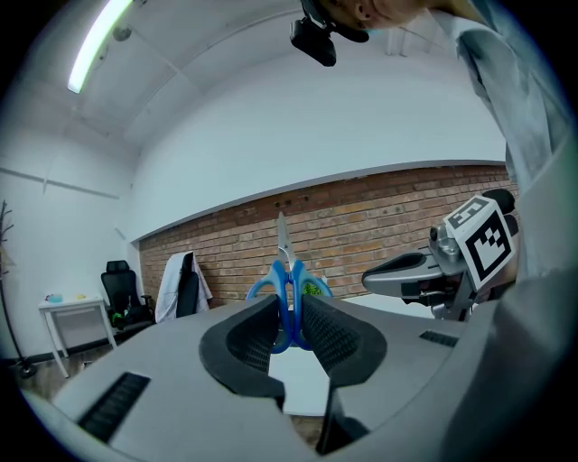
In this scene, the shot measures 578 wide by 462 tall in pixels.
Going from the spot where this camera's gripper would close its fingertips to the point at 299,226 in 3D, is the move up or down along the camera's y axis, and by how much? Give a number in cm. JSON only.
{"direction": "up", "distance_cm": 8.2}

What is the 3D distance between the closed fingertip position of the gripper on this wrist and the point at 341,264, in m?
0.710

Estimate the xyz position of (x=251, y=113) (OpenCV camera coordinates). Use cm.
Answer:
(-29.8, -96.9, 89.1)

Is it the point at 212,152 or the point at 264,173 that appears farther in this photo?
the point at 212,152

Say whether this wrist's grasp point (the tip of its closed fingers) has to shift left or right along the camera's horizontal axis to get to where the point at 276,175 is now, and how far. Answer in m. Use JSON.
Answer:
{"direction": "left", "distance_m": 0.074}

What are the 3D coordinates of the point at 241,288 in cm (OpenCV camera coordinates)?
(-33.1, 40.5, 90.5)

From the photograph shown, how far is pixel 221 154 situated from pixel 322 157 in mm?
759

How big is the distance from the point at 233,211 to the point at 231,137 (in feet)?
1.961

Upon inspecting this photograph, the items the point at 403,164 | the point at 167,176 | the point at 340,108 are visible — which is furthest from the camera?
the point at 167,176

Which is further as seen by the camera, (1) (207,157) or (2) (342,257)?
(1) (207,157)

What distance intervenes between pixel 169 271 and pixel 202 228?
1.442ft

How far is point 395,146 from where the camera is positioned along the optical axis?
60.0cm

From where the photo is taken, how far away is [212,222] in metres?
1.035

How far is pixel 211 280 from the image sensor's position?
3.248 feet

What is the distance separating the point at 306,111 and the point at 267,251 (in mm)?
1000

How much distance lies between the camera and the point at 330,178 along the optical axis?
70.1 centimetres

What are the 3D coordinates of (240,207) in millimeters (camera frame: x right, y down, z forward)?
(-348, -174, 966)

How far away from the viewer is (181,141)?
1164mm

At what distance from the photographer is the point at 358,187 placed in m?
0.752

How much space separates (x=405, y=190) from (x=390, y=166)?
199 mm

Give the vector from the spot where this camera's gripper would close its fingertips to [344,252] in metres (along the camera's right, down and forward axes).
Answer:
(0.314, 0.065, 0.633)

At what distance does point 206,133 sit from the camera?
1.026 meters

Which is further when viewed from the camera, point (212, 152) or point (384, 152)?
point (212, 152)

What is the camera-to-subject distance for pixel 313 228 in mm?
806

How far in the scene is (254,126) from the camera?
860 millimetres

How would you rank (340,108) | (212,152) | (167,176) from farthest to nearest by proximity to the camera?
(167,176)
(212,152)
(340,108)

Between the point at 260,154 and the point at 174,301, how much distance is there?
1.192m
